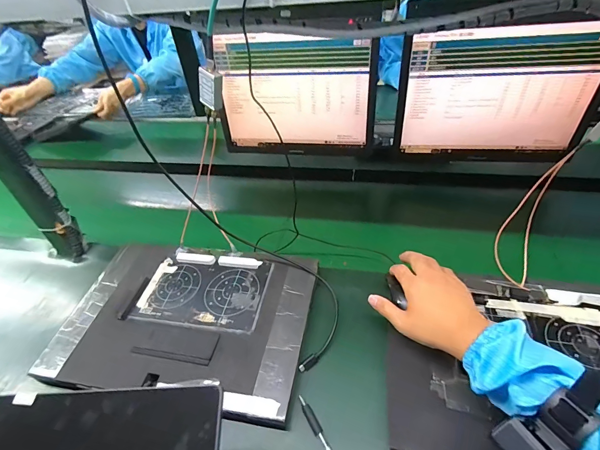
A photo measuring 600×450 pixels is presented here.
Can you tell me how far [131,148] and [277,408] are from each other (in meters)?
1.105

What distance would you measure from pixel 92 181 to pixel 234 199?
1.610ft

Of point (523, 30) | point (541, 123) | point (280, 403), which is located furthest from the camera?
point (541, 123)

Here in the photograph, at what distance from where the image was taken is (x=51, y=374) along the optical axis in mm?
471

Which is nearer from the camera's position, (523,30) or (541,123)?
(523,30)

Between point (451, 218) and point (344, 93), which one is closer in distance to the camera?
point (344, 93)

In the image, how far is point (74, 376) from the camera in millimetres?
469

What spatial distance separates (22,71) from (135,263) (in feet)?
6.106

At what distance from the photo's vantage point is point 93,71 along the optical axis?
147.8cm

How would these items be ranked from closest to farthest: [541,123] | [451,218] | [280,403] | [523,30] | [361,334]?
[280,403]
[361,334]
[523,30]
[541,123]
[451,218]

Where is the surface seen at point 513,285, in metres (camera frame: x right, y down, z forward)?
(0.325, 0.092, 0.505)

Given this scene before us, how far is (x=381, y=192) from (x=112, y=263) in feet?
2.086

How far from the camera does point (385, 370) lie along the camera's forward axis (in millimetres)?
447

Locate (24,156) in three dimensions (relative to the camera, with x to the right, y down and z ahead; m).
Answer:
(-0.458, -0.114, 0.551)

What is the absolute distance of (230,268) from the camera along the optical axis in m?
0.575

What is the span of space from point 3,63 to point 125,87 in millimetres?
1030

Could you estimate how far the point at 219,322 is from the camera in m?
0.505

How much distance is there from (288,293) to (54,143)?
1133mm

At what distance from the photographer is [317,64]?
686mm

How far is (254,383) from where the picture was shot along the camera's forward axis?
0.437 m

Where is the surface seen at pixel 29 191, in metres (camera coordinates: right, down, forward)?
(-0.481, -0.059, 0.590)

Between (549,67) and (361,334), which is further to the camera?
(549,67)

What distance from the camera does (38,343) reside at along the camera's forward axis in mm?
534
